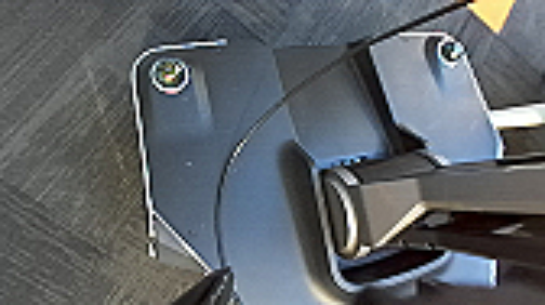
**What depth would a depth sensor at the camera report for the spot at [85, 121]?**
63.8 cm or so.

**Depth reading at the spot at [102, 154]?**
Depth: 63.9 cm.

**which one is more distant the spot at [56, 66] or the spot at [533, 30]**
The spot at [533, 30] lies farther out.

**How far is the spot at [481, 60] from me, looking through this camera?**
The depth is 99.1 cm.

**Along the viewing direction, how far away is the spot at [53, 89]?**
It's roughly 62.9 cm from the lens.

**Tell me the distance between the camera and the spot at [131, 47].**
68.2 cm.

**Find the real distance, not the image one, between the spot at [131, 47] and the spot at [102, 154].**
Best guess: 26.1 cm.

